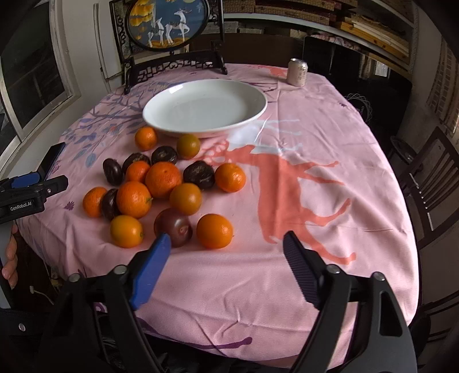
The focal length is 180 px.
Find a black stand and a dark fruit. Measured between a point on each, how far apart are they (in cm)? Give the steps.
Black stand: pixel (171, 64), depth ~ 54.0 cm
Dark fruit: pixel (173, 226), depth ~ 16.0 cm
Difference across the image ~ 53.7 cm
Depth difference = 54.0 - 16.0 = 38.0 cm
Total distance = sqrt(difference across the image**2 + depth difference**2) = sqrt(53.7**2 + 38.0**2) = 65.8 cm
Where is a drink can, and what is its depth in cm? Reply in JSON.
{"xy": [297, 72], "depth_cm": 44.0}
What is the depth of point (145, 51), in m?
1.058
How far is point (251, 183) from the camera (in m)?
0.232
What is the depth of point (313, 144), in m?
0.278
